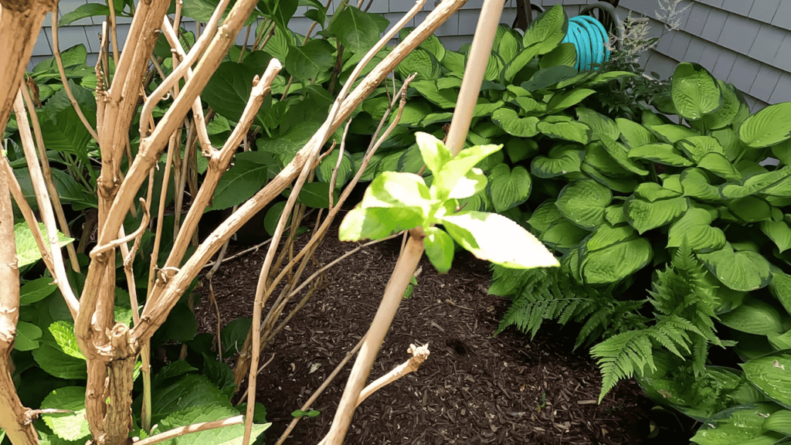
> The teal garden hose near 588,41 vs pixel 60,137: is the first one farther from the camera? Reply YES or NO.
YES
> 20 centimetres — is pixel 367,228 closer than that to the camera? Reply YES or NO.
NO
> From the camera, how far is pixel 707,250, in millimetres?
1600 millimetres
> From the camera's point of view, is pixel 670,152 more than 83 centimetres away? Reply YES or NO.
YES
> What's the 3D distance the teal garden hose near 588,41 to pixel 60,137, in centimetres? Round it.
253 centimetres
